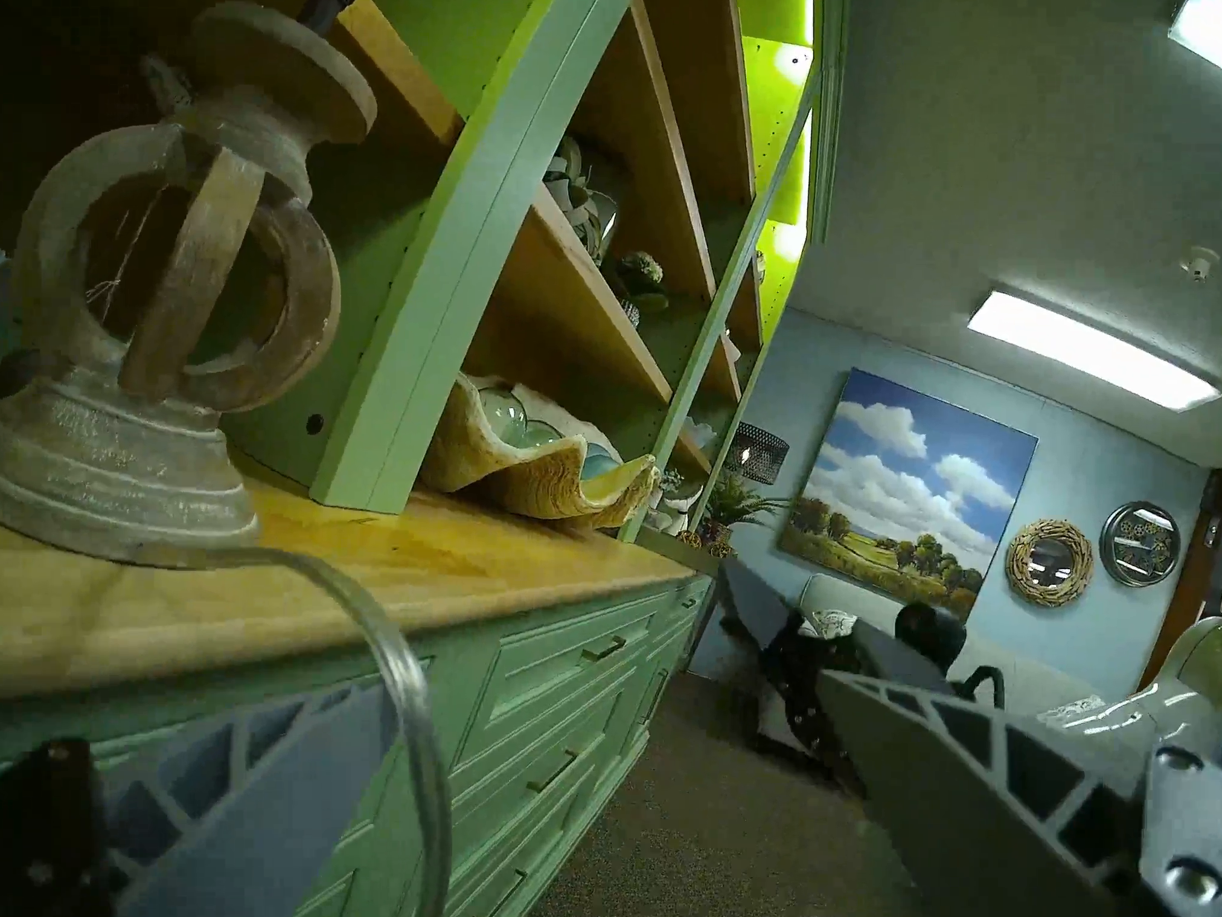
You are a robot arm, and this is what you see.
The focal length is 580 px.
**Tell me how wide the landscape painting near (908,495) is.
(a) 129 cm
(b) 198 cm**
a

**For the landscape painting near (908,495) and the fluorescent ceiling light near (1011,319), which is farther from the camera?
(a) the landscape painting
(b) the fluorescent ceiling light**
a

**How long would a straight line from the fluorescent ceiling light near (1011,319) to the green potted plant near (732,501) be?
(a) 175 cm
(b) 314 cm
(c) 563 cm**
a

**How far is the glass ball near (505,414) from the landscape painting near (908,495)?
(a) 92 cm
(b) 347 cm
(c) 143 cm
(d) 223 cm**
b

